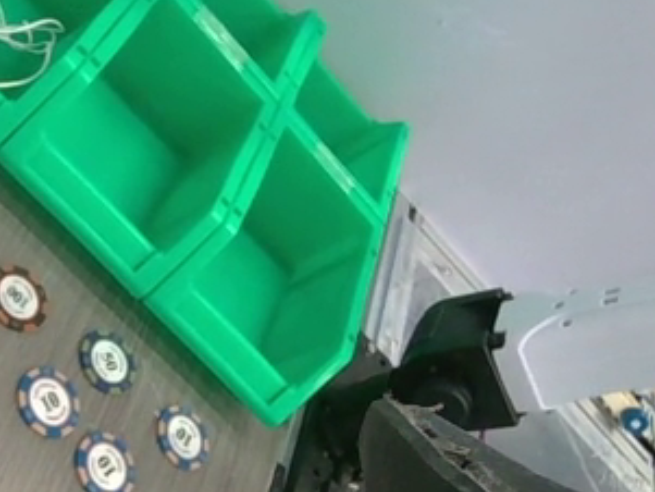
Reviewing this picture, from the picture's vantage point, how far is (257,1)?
31.04 inches

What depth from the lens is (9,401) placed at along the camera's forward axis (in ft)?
1.558

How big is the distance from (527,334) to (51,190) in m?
0.290

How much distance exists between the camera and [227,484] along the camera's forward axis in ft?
1.898

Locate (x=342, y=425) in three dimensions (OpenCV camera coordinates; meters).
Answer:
(0.009, 0.124, 0.657)

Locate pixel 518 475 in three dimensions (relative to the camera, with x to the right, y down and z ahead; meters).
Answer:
(0.021, 0.026, 0.110)

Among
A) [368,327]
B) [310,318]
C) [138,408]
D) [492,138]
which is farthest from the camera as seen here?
[492,138]

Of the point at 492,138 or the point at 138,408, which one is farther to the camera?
the point at 492,138

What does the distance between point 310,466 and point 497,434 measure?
0.939 feet

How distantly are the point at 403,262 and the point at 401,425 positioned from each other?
0.743 meters

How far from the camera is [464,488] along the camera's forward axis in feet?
0.355

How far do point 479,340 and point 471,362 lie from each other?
14 mm

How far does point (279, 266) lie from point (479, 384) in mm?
194

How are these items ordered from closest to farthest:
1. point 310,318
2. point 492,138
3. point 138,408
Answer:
point 138,408 → point 310,318 → point 492,138

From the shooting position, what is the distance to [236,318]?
25.84 inches

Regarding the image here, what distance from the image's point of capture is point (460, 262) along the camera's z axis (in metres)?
0.958

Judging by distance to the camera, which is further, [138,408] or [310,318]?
[310,318]

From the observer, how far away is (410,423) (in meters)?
0.130

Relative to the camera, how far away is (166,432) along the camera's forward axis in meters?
0.553

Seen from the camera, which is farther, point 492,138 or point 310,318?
point 492,138

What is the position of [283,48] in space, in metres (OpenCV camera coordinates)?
(-0.035, -0.147, 0.718)

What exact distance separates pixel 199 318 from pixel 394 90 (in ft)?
1.226

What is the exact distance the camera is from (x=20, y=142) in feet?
1.654
